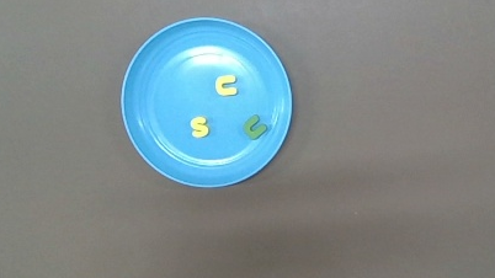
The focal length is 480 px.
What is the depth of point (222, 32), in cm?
55.7
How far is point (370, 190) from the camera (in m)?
0.588
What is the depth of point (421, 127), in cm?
58.1
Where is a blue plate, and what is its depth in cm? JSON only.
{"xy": [206, 86], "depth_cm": 56.9}
